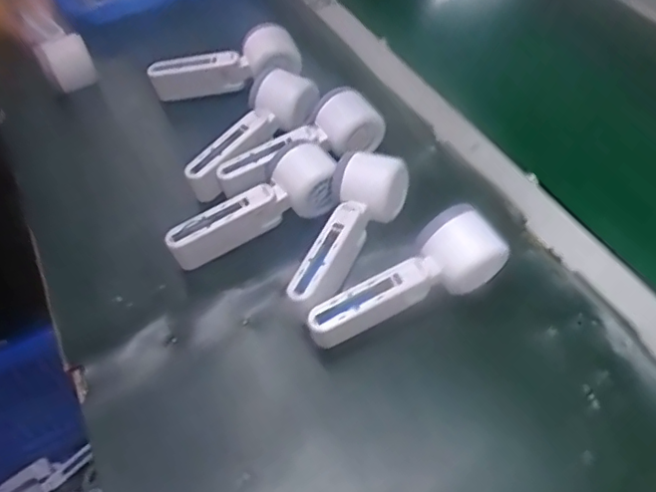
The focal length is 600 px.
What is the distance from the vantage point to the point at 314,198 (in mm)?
522

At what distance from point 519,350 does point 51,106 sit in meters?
0.47

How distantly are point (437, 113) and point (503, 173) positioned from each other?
9.9 centimetres

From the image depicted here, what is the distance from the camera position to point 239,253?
0.53 meters

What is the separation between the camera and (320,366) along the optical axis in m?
0.47

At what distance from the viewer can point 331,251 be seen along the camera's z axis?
47.2 cm

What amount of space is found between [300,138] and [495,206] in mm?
187

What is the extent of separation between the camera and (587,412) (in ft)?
1.40

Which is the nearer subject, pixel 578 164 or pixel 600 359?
pixel 600 359

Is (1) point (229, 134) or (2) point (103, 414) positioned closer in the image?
(2) point (103, 414)

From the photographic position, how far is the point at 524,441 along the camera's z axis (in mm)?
420

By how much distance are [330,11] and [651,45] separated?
416 millimetres

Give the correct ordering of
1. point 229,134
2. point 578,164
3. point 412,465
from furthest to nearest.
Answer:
point 578,164
point 229,134
point 412,465

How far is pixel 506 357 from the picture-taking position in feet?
1.49

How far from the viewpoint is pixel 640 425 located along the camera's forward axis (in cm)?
41.5

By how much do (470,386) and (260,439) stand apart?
159 millimetres

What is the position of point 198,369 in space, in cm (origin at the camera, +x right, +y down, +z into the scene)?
(-10.0, 9.5, 46.5)

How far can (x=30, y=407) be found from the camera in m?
0.93

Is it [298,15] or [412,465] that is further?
[298,15]

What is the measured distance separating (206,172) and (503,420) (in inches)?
12.82

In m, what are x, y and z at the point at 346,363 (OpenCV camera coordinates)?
(0.014, 0.091, 0.467)

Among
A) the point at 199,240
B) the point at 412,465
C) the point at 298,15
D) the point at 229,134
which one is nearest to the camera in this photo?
the point at 412,465

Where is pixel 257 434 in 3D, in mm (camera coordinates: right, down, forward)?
(-51, 137, 436)
